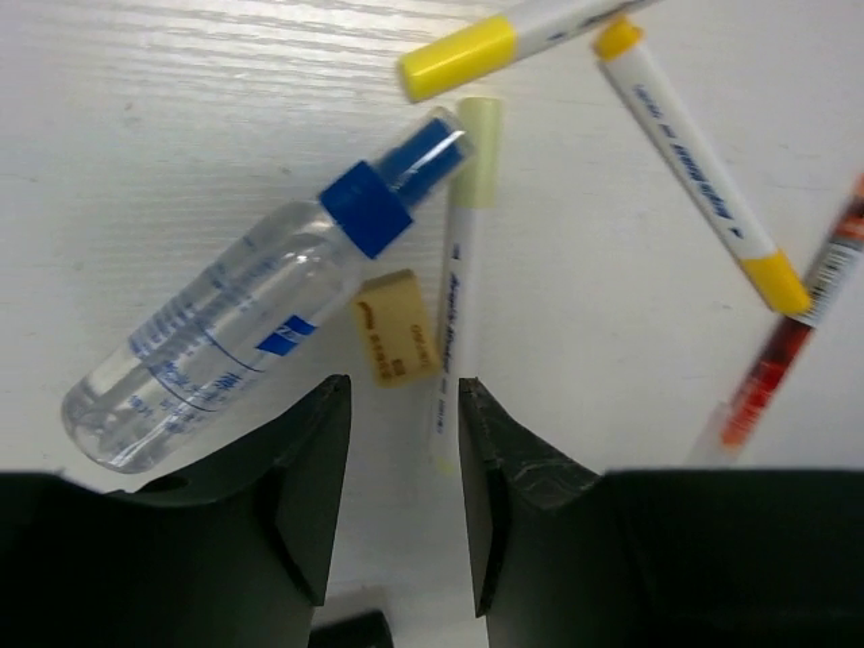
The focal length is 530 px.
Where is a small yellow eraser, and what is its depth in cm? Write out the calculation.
Location: (392, 316)
Edge pixels: (379, 278), (411, 381)
Span in pixels = √((411 − 379)² + (381 − 278)²) = 108 px
Actual span ≈ 3.4 cm
Depth = focal length × actual span ÷ span in pixels = 530 × 3.4 ÷ 108 = 16.7 cm
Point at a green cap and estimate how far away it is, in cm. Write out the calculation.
Location: (473, 189)
Edge pixels: (471, 207), (481, 97)
Span in pixels = √((481 − 471)² + (207 − 97)²) = 110 px
Actual span ≈ 3.1 cm
Depth = focal length × actual span ÷ span in pixels = 530 × 3.1 ÷ 110 = 14.9 cm
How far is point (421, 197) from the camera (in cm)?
14.0
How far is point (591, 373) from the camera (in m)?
0.19
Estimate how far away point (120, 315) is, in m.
0.16
